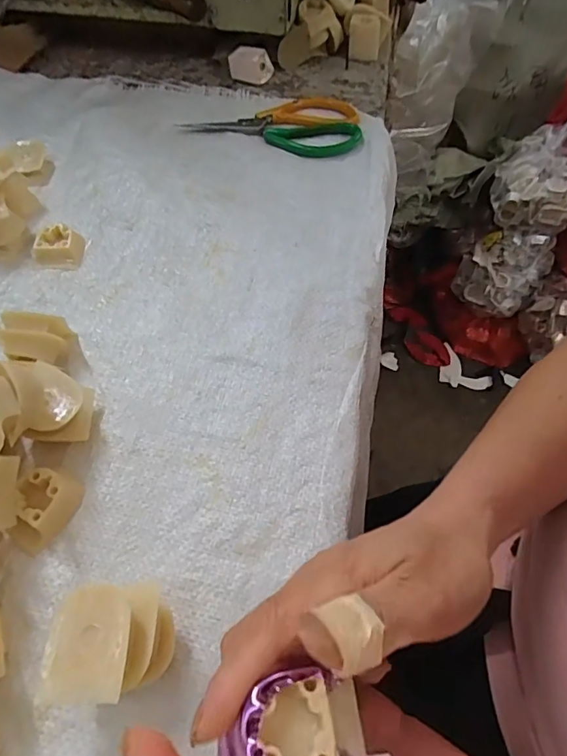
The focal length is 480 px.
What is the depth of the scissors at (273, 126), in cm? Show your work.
Edges: (183, 128), (362, 129)
Physical size across the line of sight ≈ 19.3 cm
Apparent size = √((362 − 183)² + (129 − 128)²) = 179 px
Distance = focal length × physical size / apparent size = 480 × 19.3 / 179 = 51.8 cm
